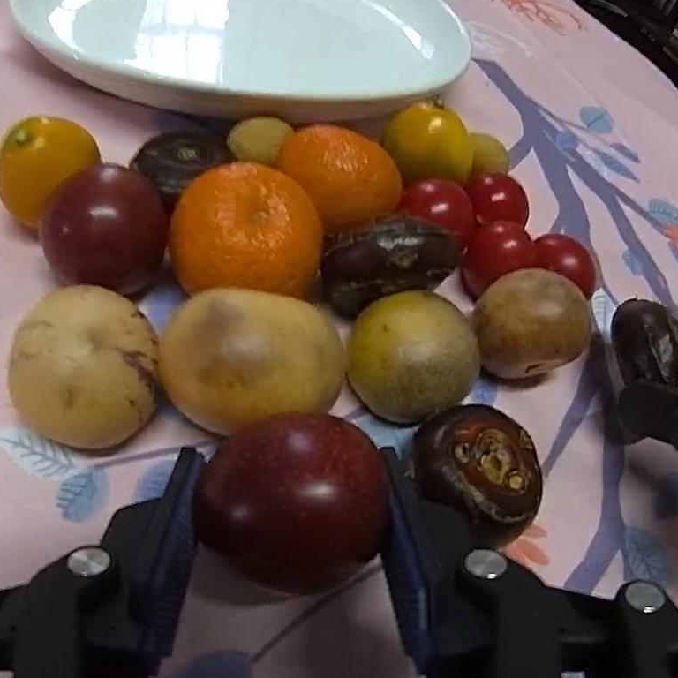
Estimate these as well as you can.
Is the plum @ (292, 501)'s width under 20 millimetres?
no
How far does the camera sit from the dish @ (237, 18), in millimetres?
280 millimetres
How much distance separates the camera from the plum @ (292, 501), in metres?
0.092 metres
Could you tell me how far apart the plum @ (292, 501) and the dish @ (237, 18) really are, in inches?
11.1 inches
